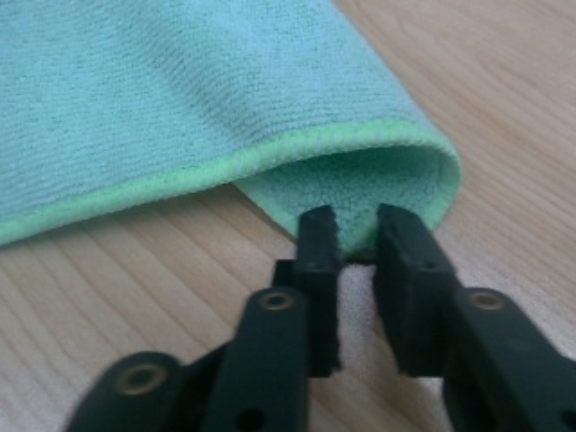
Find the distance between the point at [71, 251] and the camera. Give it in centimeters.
Around 12.7 centimeters.
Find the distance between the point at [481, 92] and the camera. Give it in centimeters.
Around 12.9 centimeters.
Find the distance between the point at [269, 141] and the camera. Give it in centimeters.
Around 8.6 centimeters.
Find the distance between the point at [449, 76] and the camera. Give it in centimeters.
Around 13.4 centimeters.
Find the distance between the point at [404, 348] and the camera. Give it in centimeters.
Around 7.2 centimeters.
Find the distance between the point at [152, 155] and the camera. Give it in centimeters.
Around 10.5 centimeters.
